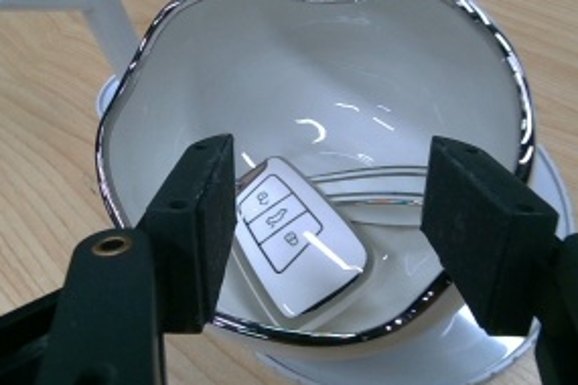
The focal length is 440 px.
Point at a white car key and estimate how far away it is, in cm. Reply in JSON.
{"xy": [301, 244], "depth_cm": 15.1}
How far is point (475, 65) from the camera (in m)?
0.133
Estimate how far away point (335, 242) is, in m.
0.149
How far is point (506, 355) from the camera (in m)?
0.157
